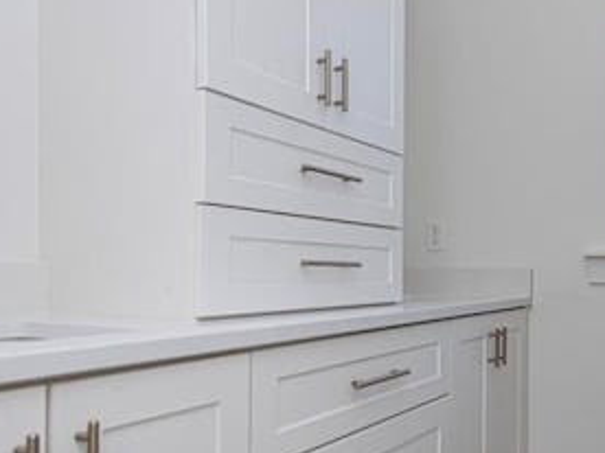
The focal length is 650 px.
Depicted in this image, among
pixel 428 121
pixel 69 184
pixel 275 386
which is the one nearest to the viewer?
pixel 275 386

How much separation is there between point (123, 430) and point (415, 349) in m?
0.62

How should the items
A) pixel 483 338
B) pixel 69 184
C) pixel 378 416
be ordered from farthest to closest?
pixel 483 338, pixel 69 184, pixel 378 416

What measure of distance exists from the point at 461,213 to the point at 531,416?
594 mm

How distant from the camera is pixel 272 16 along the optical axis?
108cm

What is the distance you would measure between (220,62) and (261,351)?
44cm

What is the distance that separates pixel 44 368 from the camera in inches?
20.7

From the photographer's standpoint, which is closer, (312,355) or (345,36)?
(312,355)

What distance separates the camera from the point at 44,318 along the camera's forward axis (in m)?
1.05

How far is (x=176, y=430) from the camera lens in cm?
61

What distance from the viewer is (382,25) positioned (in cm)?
139

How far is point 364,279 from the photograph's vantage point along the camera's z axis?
4.26 feet

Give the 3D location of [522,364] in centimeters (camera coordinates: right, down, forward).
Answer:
(59, 37, 164)

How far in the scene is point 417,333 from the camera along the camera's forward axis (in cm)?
108

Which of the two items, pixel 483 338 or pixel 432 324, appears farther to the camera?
pixel 483 338

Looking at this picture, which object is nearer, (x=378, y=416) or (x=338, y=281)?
(x=378, y=416)

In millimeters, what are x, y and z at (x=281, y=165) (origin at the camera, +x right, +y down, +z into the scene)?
(-28, -96, 1081)

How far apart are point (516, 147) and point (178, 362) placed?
1333 millimetres

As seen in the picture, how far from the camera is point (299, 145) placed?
1.13 metres

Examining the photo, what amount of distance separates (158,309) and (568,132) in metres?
1.18

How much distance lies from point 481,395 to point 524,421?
37 centimetres

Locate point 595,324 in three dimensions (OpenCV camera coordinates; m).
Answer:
(0.75, 0.25, 1.57)

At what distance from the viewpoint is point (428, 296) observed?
177cm
